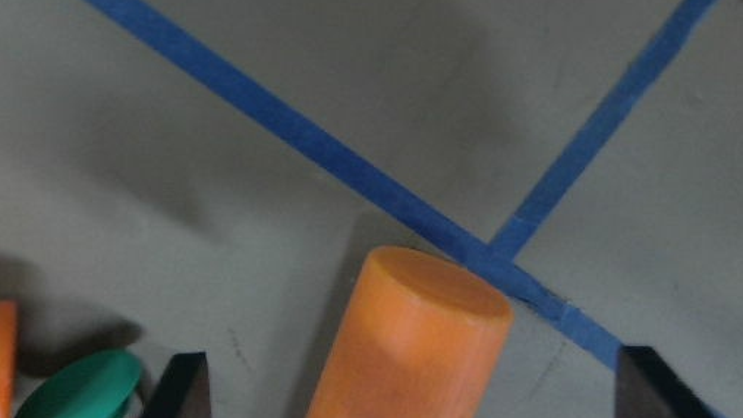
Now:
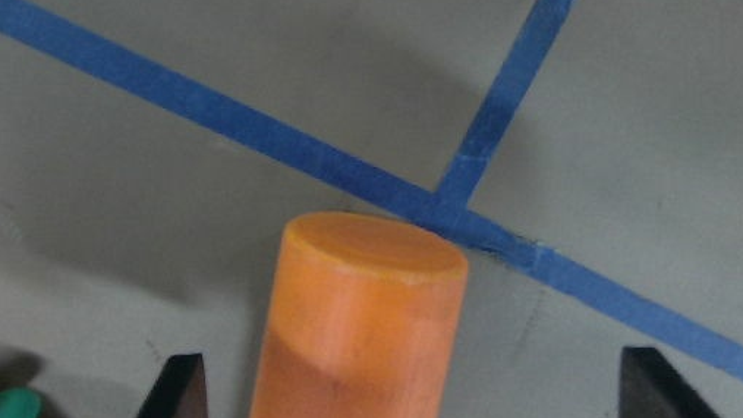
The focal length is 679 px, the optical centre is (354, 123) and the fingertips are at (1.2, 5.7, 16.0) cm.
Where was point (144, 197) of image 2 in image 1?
[250, 209]
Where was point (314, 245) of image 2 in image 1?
[394, 277]
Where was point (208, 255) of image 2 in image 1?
[295, 267]
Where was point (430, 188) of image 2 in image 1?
[485, 241]
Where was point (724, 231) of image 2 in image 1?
[727, 318]
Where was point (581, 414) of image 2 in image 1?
out of view
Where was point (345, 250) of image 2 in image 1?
[418, 285]
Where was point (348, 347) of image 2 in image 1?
[409, 363]
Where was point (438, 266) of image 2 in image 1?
[491, 311]
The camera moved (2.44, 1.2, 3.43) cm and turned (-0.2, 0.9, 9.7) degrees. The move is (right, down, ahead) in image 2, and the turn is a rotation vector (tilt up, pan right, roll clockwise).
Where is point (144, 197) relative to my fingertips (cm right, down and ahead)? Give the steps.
Same point in image 1: (250, 209)
Lens distortion: small
Without the rotation = (250, 209) rotated by (0.2, -0.9, -9.7) degrees = (255, 224)
Disparity in x = 255 - 144 = 111 px
Pixels from centre = 255 - 354 = -99 px
Depth = (focal length * move right - pixels from centre * move ahead) / disparity = (679 * 2.44 - (-99) * 3.43) / 111 = (1656.76 - (-339.57)) / 111 = 1996.33 / 111 = 18.0 cm
Right of the camera = (x - centre x) * depth / focal length = (144 - 354) * 18.0 / 679 = -5.6 cm
Down from the camera = (y - centre y) * depth / focal length = (197 - 123) * 18.0 / 679 = 2.0 cm
Offset = (right, down, depth) - fingertips = (-5.6, 2.0, 18.0) - (1.2, 5.7, 16.0) = (-6.8, -3.7, 2.0) cm
If I closed now, would that point be between the fingertips? no
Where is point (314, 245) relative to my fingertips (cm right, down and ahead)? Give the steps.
Same point in image 1: (394, 277)
Lens distortion: small
Without the rotation = (394, 277) rotated by (0.2, -0.9, -9.7) degrees = (408, 266)
Disparity in x = 408 - 314 = 94 px
Pixels from centre = 408 - 354 = 54 px
Depth = (focal length * move right - pixels from centre * move ahead) / disparity = (679 * 2.44 - 54 * 3.43) / 94 = (1656.76 - 185.22) / 94 = 1471.54 / 94 = 15.7 cm
Right of the camera = (x - centre x) * depth / focal length = (314 - 354) * 15.7 / 679 = -0.9 cm
Down from the camera = (y - centre y) * depth / focal length = (245 - 123) * 15.7 / 679 = 2.8 cm
Offset = (right, down, depth) - fingertips = (-0.9, 2.8, 15.7) - (1.2, 5.7, 16.0) = (-2.1, -2.9, -0.3) cm
If I closed now, would that point be between the fingertips? no
